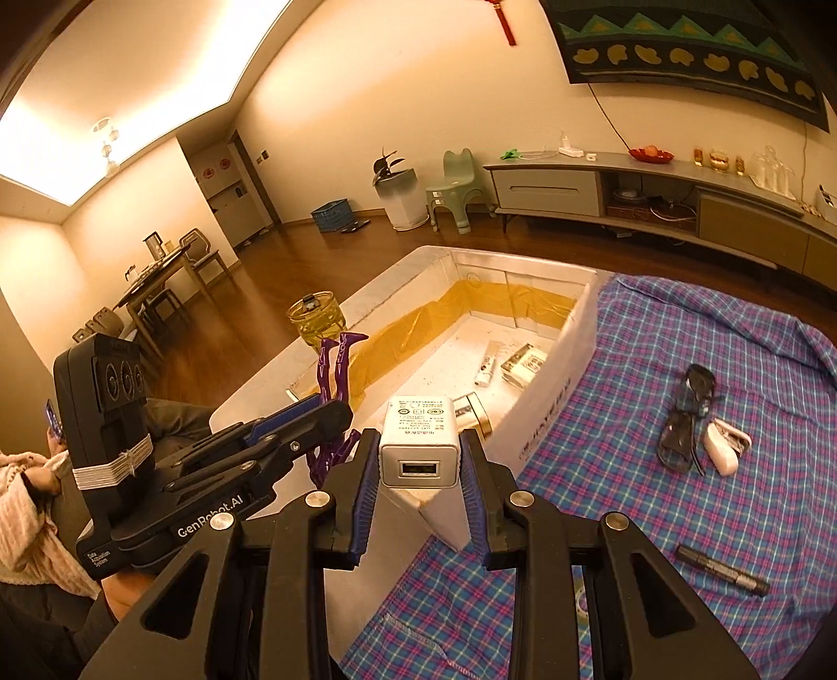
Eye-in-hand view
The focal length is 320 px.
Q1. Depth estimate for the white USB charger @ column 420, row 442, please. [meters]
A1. 0.105

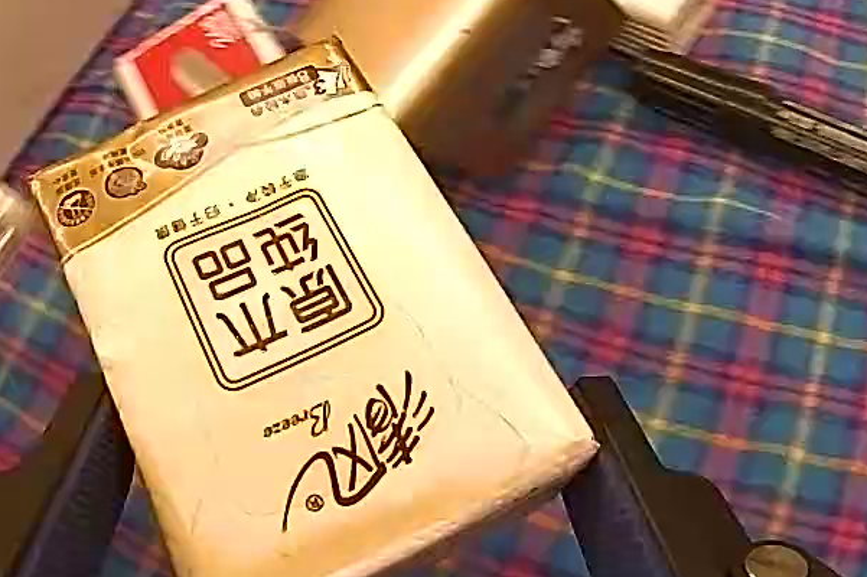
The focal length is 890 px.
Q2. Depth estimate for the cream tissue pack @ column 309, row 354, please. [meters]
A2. 0.106

